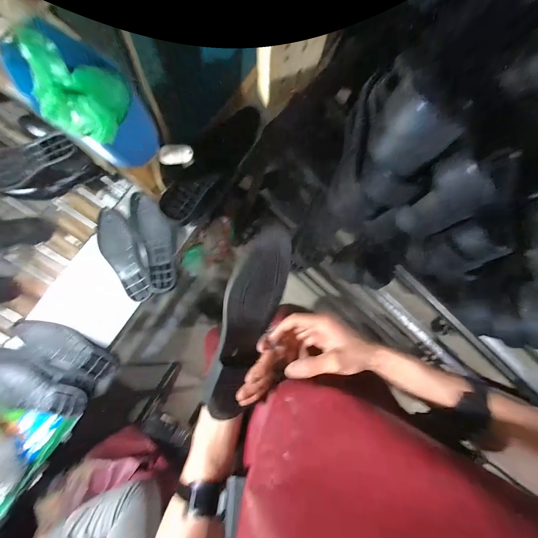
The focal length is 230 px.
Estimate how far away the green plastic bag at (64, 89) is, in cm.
22.1
